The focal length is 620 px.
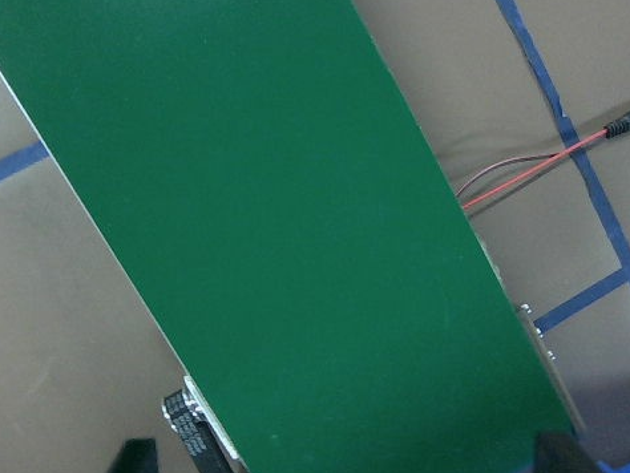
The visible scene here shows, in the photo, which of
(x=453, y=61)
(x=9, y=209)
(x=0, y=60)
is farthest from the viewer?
(x=453, y=61)

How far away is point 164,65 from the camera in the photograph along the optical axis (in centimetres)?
26.6

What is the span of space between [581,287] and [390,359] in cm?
15.8

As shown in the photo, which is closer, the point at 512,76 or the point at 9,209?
the point at 9,209

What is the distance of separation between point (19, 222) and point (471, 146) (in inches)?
10.22

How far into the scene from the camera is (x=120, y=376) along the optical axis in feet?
1.159

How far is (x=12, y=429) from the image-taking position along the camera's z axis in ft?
1.141

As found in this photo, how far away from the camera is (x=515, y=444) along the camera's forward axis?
315 millimetres

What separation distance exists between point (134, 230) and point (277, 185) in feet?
0.217

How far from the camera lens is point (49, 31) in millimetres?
257

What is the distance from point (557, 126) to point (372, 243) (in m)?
0.159

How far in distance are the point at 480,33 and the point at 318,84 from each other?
13.4cm

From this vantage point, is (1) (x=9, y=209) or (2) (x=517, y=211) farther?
(2) (x=517, y=211)

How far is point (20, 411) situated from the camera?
347 millimetres

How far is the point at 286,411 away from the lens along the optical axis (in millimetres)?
294

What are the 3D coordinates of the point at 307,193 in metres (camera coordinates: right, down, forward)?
(-0.003, -0.020, 0.282)

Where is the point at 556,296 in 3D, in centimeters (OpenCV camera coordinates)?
(14.8, 3.7, 38.6)

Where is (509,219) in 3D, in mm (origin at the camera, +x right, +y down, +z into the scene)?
(117, -10, 375)

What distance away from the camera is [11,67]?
25.6 cm

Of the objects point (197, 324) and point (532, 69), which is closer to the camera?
point (197, 324)

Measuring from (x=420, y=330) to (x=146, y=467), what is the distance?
0.186 meters

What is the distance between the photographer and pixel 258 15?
26.9 cm

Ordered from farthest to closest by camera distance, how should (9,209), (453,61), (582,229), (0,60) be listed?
(582,229) > (453,61) > (9,209) > (0,60)
